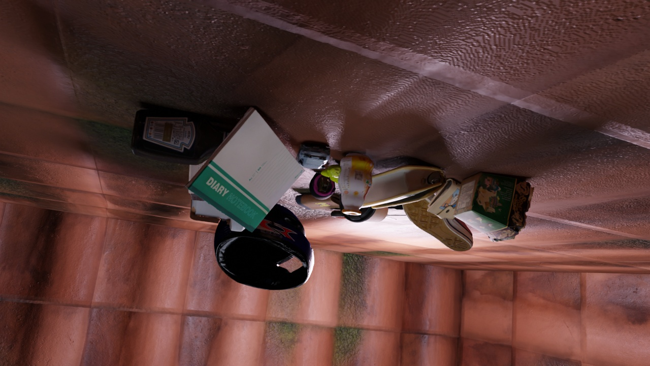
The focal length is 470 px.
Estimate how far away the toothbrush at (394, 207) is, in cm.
129.2
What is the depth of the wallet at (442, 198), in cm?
99.2
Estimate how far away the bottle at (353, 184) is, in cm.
85.0
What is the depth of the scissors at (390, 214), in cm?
127.1
